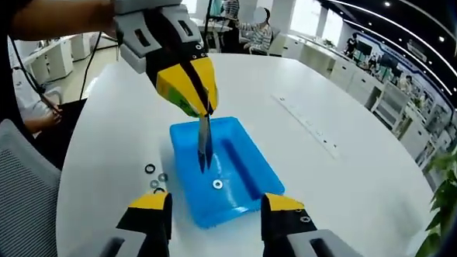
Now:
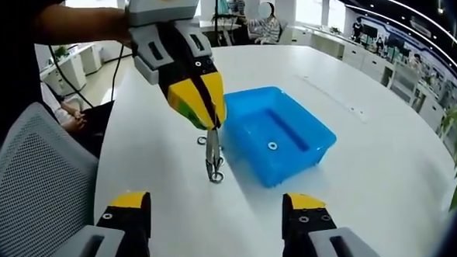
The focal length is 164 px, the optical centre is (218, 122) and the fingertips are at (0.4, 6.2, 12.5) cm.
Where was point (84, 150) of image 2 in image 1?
[49, 163]
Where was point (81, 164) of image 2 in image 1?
[45, 179]
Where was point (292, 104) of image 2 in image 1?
[248, 141]
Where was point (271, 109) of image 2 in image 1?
[228, 140]
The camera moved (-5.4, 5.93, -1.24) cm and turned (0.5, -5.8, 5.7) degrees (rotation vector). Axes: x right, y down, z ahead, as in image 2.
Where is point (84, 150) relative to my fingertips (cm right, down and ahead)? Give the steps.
Match in image 1: (49, 163)
Lens distortion: too large to triangulate
Estimated depth ≈ 21.2 cm
Right of the camera ≈ -23.0 cm
Down from the camera ≈ 4.9 cm
From the fingertips = (right, down, depth) - fingertips = (-23.0, 4.9, 21.2) - (0.4, 6.2, 12.5) = (-23.4, -1.3, 8.7) cm
Between the fingers? no
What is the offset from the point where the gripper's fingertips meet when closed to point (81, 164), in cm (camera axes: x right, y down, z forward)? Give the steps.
Match in image 1: (45, 179)
Lens distortion: too large to triangulate
Estimated depth ≈ 19.4 cm
Right of the camera ≈ -22.3 cm
Down from the camera ≈ 6.9 cm
From the fingertips = (right, down, depth) - fingertips = (-22.3, 6.9, 19.4) - (0.4, 6.2, 12.5) = (-22.7, 0.7, 6.9) cm
Between the fingers? no
